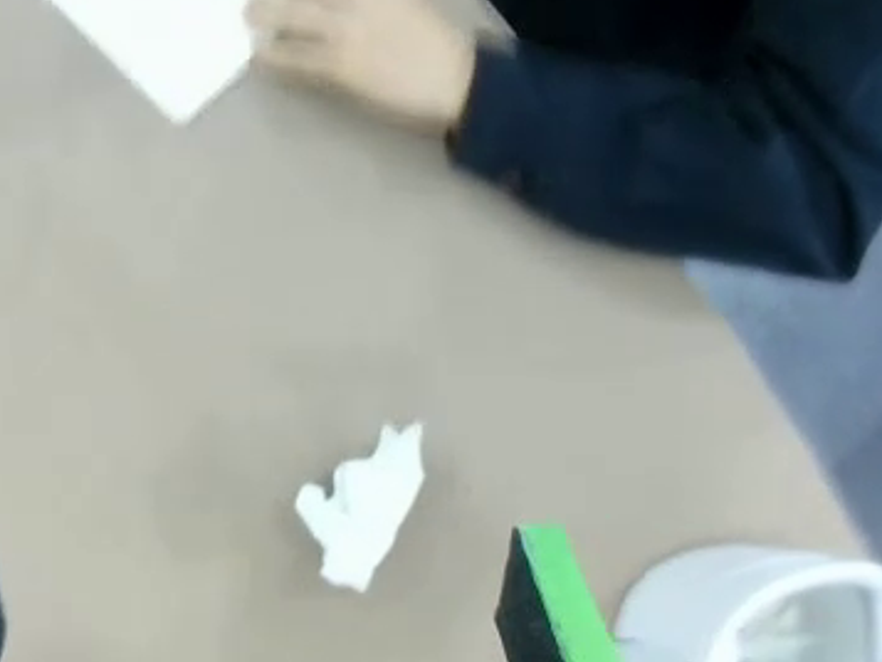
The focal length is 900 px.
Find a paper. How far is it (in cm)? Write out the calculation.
Location: (354, 519)
Endpoints: (323, 556), (398, 431)
Apparent size = √((398 − 323)² + (556 − 431)²) = 146 px
Physical size ≈ 8.2 cm
Depth = focal length × physical size ÷ apparent size = 900 × 8.2 ÷ 146 = 50.5 cm
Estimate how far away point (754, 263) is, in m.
0.482
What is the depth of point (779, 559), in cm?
40.6
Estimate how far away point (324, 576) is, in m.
0.499
